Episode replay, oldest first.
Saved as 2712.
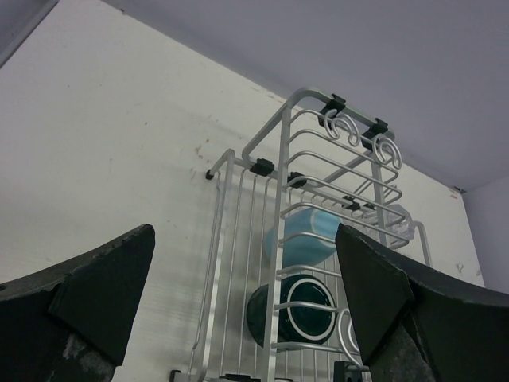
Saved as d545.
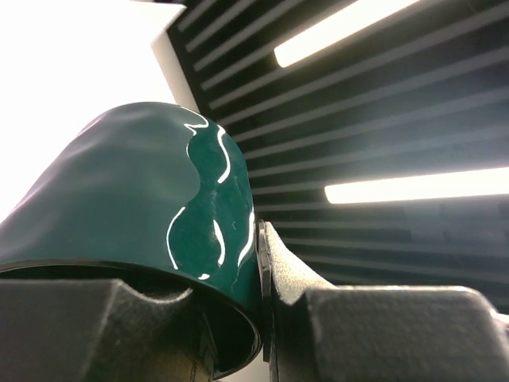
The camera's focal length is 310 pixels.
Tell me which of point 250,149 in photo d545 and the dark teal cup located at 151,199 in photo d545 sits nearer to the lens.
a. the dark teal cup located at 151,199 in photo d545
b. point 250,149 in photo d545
a. the dark teal cup located at 151,199 in photo d545
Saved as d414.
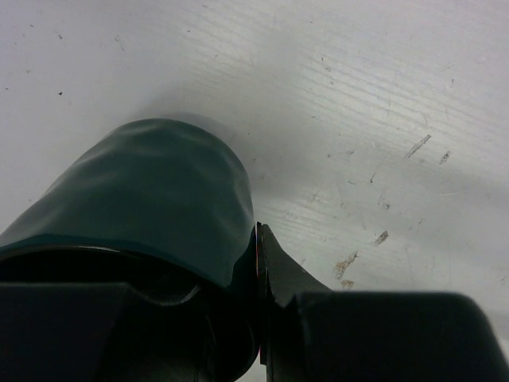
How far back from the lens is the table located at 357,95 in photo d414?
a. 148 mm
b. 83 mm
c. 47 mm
a. 148 mm
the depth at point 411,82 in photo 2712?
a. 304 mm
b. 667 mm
b. 667 mm
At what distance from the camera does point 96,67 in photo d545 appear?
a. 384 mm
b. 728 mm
b. 728 mm
